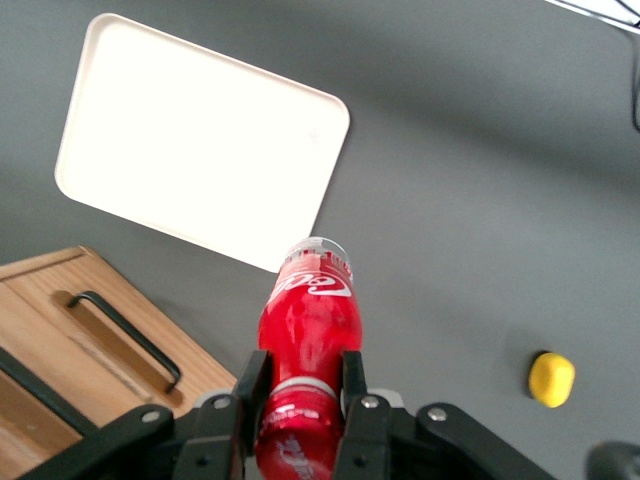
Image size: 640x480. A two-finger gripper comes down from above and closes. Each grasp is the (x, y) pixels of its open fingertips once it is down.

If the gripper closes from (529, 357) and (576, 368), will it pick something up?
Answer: Yes

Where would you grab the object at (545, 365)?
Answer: [[523, 370], [572, 385]]

